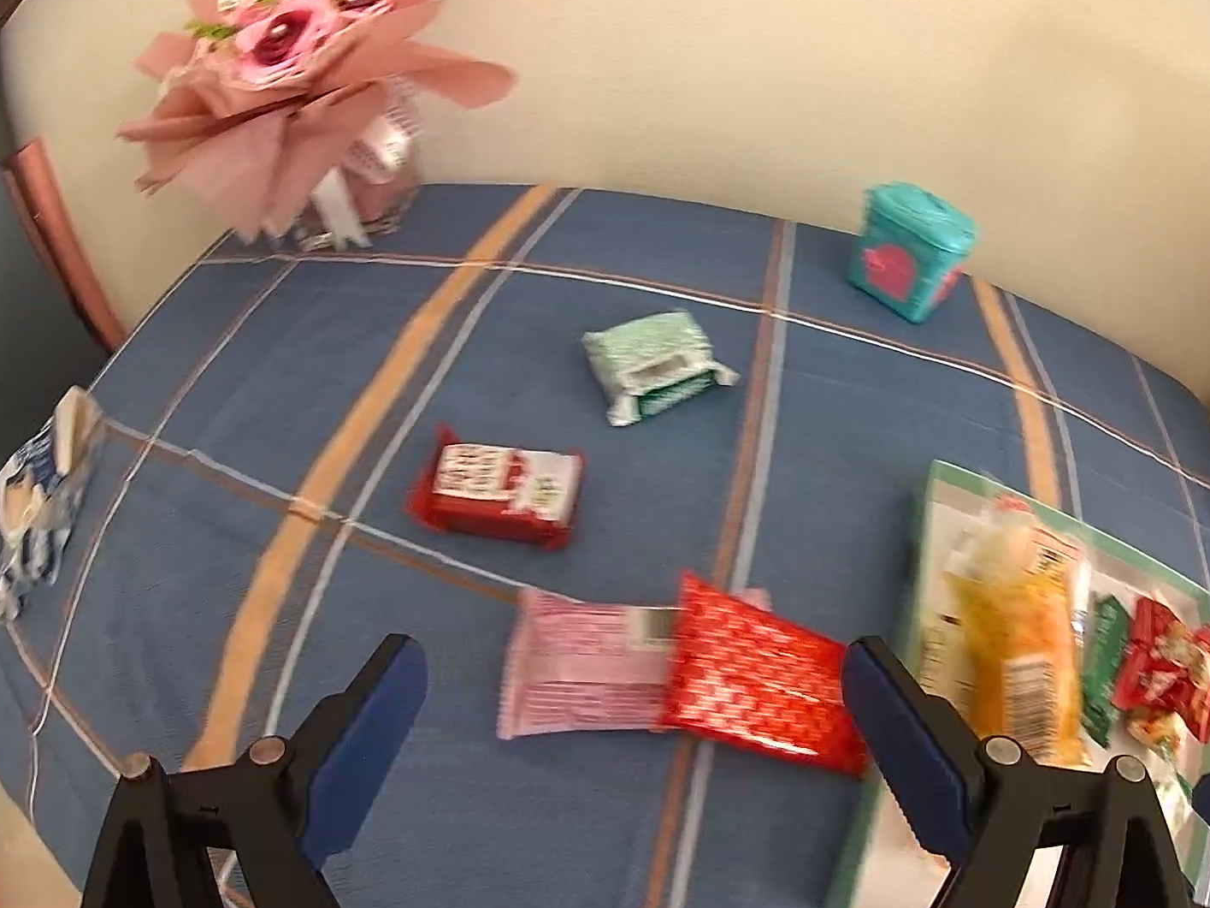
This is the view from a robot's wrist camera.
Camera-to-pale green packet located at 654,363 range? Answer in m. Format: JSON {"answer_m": 0.281}
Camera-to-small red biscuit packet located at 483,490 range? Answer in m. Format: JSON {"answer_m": 0.238}
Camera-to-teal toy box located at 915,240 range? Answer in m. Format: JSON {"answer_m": 0.301}
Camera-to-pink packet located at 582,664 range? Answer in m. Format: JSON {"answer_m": 0.190}
